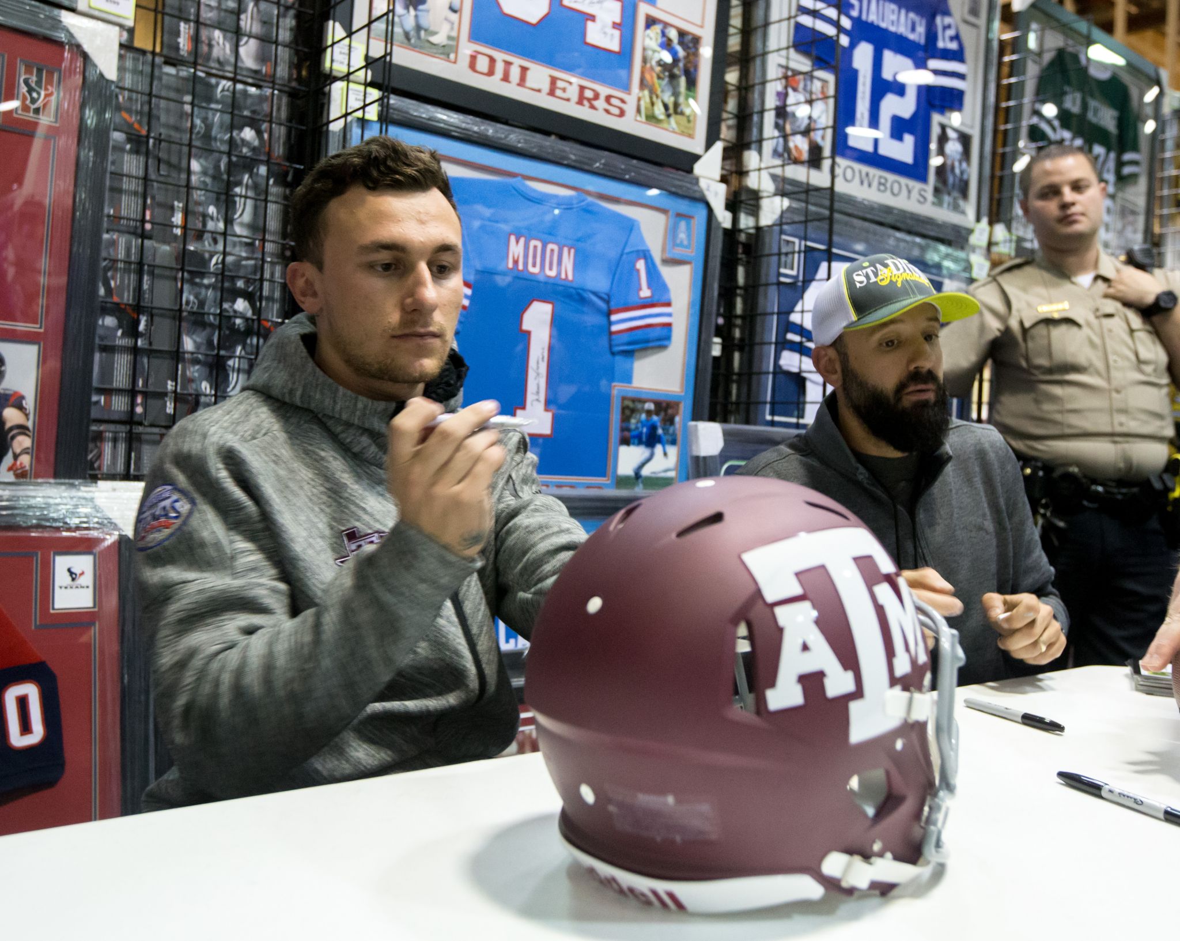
Input: please estimate depth for the spot at (795,788)
Use a full sentence.
Output: The range from the camera to the spot at (795,788) is 1.03 m.
Input: Distance from the spot at (409,223) to the bearded man near (922,467)? Use a full sentence.
Output: The distance separating the bearded man near (922,467) and the spot at (409,223) is roughly 0.91 m.
Input: I need the actual distance from the young man in gray hoodie near (343,516) to the black marker near (1015,715), not the on-screen one. Use a full sentence.
Output: The real-world distance between the young man in gray hoodie near (343,516) and the black marker near (1015,715) is approximately 0.76 m.
Input: Camera distance of the young man in gray hoodie near (343,516)? Use a full sentence.
Output: Looking through the camera, the young man in gray hoodie near (343,516) is about 1.50 m away.
